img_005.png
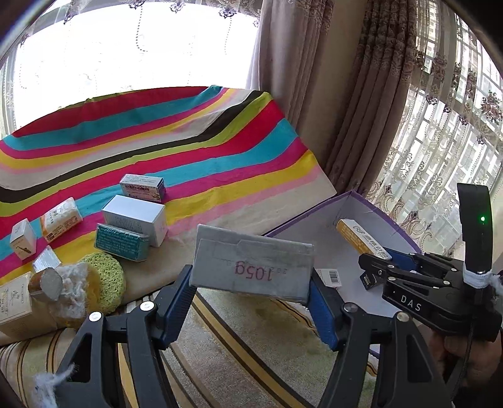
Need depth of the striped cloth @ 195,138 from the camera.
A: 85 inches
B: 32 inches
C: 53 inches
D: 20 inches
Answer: D
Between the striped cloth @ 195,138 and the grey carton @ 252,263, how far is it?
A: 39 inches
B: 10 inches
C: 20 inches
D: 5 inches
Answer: C
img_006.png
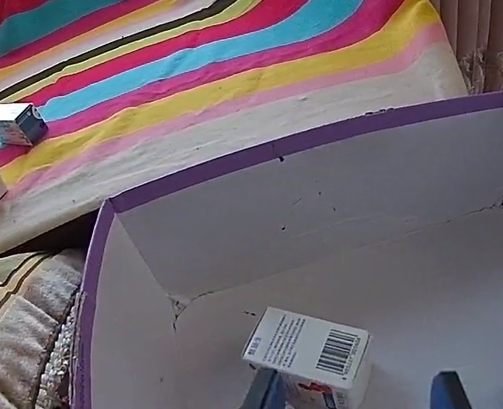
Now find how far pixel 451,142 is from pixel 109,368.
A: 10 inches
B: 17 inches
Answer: A
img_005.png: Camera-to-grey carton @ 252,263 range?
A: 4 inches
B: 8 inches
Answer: A
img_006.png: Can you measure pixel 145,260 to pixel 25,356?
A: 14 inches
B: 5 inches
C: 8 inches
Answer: B
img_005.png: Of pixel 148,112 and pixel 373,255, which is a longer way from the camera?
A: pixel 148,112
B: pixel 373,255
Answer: A
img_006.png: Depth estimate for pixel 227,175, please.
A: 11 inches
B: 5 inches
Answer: A
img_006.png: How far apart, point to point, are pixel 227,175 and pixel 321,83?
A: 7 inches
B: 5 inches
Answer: B
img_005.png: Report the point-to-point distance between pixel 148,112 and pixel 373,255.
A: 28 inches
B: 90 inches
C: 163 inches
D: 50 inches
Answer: A
